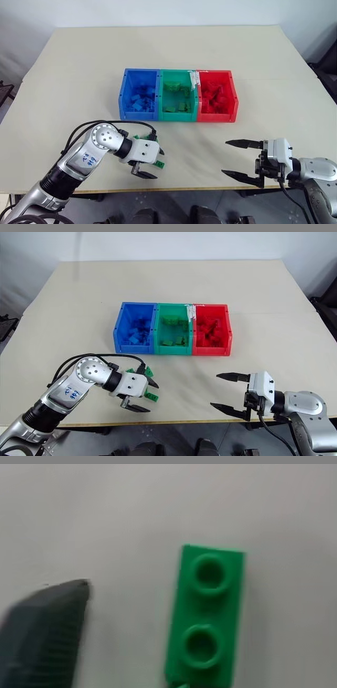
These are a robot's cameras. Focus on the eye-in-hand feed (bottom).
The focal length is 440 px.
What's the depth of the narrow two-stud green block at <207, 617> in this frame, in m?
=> approximately 0.097 m
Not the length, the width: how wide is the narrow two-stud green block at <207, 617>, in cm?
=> approximately 1.4 cm
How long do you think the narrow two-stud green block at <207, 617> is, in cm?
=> approximately 3.1 cm
